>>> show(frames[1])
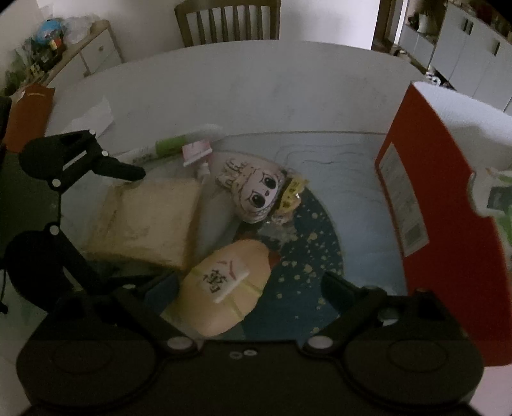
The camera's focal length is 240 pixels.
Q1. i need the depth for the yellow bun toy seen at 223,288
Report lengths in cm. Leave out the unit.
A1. 14

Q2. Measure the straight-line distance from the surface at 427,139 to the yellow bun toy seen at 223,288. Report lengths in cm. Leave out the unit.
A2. 18

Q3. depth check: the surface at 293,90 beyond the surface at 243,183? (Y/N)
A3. Y

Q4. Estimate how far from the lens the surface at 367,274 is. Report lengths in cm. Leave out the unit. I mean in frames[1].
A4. 18

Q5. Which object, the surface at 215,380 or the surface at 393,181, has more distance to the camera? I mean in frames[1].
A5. surface at 393,181

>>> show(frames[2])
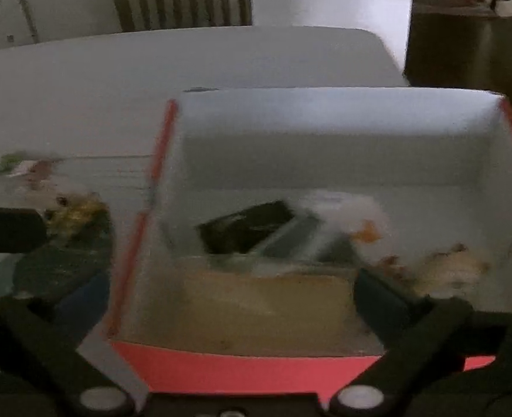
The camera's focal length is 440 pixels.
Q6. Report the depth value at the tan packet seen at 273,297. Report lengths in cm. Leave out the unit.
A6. 26

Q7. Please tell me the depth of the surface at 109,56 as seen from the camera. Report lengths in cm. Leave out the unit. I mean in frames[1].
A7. 75

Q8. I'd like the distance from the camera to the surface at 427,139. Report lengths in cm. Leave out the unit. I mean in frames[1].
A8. 13

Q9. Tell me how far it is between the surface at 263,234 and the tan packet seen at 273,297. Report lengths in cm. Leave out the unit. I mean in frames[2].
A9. 9

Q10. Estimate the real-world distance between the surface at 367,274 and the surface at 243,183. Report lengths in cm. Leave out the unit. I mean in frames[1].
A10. 13

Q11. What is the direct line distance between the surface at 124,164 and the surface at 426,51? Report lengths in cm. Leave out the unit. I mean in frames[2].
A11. 197

